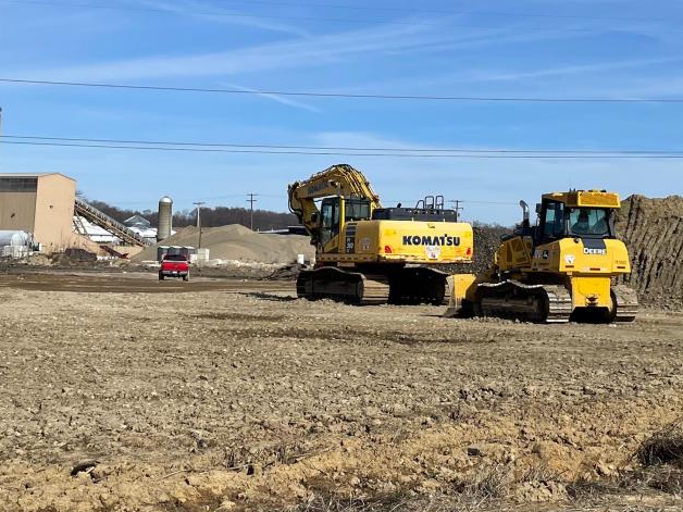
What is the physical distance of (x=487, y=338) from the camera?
21.5 meters

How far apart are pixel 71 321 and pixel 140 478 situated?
15788 millimetres

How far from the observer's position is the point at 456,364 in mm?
16552

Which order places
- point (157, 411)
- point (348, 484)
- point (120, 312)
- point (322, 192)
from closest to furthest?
point (348, 484) < point (157, 411) < point (120, 312) < point (322, 192)

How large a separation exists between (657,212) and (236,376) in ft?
97.4

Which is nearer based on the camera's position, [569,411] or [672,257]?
[569,411]

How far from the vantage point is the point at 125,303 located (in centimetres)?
3137

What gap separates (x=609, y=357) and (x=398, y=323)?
7.94 m

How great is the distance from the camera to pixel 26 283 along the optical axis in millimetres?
50018

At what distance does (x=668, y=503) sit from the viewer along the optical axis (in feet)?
26.9

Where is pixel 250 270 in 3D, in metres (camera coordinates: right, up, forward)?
(-6.08, -0.91, 77.82)

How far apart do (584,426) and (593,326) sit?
14420mm

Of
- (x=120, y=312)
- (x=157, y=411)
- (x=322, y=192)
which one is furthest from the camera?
(x=322, y=192)

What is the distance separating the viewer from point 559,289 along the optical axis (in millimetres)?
25384

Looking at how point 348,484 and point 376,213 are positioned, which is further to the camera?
point 376,213

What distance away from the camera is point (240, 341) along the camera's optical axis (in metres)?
19.9

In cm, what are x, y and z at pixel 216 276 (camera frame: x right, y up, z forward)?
(-733, -117, 6851)

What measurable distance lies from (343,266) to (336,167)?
11.7 ft

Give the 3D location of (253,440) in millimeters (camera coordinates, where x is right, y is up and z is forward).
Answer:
(-774, -1657, 10502)

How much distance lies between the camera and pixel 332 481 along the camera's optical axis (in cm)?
915

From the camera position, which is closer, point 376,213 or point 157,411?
point 157,411

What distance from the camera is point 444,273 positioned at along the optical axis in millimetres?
31875

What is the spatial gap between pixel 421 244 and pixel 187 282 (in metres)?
27.6
